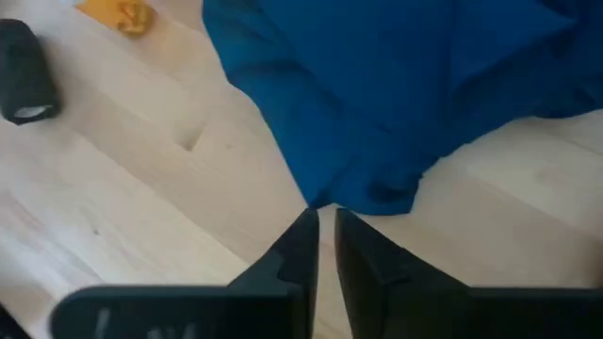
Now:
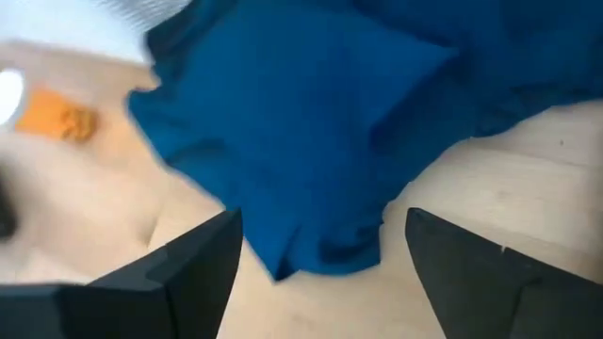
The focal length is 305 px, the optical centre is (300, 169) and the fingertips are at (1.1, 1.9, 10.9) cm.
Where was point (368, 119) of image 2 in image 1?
[459, 71]
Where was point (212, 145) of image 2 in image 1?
[285, 65]
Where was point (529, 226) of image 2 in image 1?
[555, 208]
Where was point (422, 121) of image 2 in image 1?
[506, 87]
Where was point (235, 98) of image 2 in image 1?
[327, 22]
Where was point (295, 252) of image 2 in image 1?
[338, 186]
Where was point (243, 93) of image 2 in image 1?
[338, 19]
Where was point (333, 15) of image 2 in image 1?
out of view
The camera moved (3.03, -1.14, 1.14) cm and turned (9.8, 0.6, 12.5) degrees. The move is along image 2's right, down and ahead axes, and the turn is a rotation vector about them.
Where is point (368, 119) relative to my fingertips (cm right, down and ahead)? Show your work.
Same point in image 1: (459, 71)
Lens distortion: small
With the camera's turn undone = (459, 71) rotated by (-9.8, -0.6, -12.5) degrees = (429, 96)
Shift in x = 429 − 368 = 61 px
Pixels from centre = 429 − 300 = 129 px
Depth = (focal length × move right − pixels from centre × move ahead) / shift = (305 × 3.03 − 129 × 1.14) / 61 = (924.15 − 147.06) / 61 = 777.09 / 61 = 12.7 cm
Right of the camera = (x − centre x) × depth / focal length = (368 − 300) × 12.7 / 305 = 2.8 cm
Down from the camera = (y − centre y) × depth / focal length = (119 − 169) × 12.7 / 305 = -2.1 cm
From the fingertips = (right, down, depth) − fingertips = (2.8, -2.1, 12.7) − (1.1, 1.9, 10.9) = (1.7, -4.0, 1.8) cm
Between the fingers? no
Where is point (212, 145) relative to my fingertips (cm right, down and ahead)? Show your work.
Same point in image 1: (285, 65)
Lens distortion: small
With the camera's turn undone = (285, 65) rotated by (-9.8, -0.6, -12.5) degrees = (267, 126)
Shift in x = 267 − 212 = 55 px
Pixels from centre = 267 − 300 = -33 px
Depth = (focal length × move right − pixels from centre × move ahead) / shift = (305 × 3.03 − (-33) × 1.14) / 55 = (924.15 − (-37.62)) / 55 = 961.77 / 55 = 17.5 cm
Right of the camera = (x − centre x) × depth / focal length = (212 − 300) × 17.5 / 305 = -5.0 cm
Down from the camera = (y − centre y) × depth / focal length = (145 − 169) × 17.5 / 305 = -1.4 cm
From the fingertips = (right, down, depth) − fingertips = (-5.0, -1.4, 17.5) − (1.1, 1.9, 10.9) = (-6.1, -3.3, 6.6) cm
Between the fingers? no
